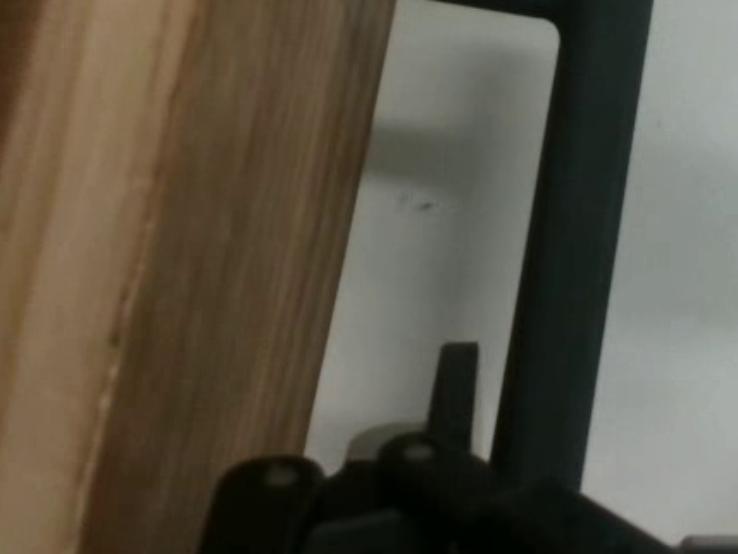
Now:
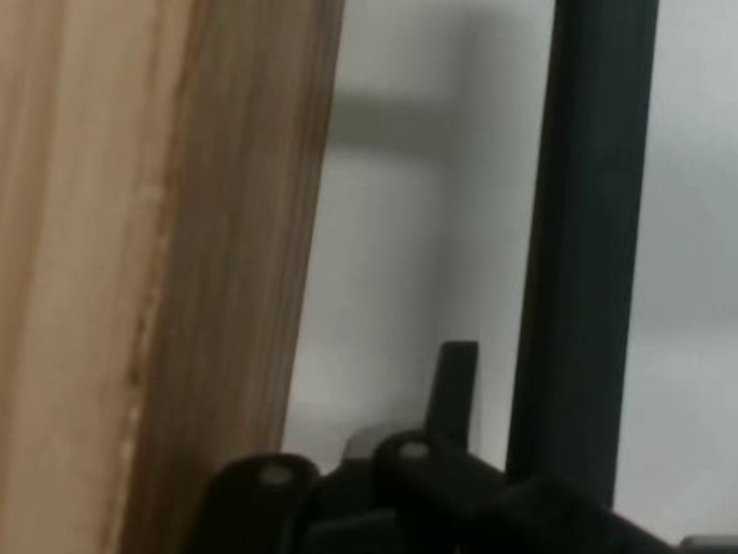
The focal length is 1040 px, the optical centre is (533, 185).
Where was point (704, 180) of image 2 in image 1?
out of view
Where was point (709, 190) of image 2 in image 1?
out of view
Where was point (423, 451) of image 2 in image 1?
on the gripper
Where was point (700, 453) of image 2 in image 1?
out of view
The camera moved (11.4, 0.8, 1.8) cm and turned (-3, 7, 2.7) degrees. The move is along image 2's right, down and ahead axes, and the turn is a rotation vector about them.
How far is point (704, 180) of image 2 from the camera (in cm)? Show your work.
Match in image 1: out of view, so can't triangulate
Depth ~ 23.5 cm
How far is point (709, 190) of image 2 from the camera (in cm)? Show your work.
Match in image 1: out of view, so can't triangulate
Depth ~ 23.5 cm
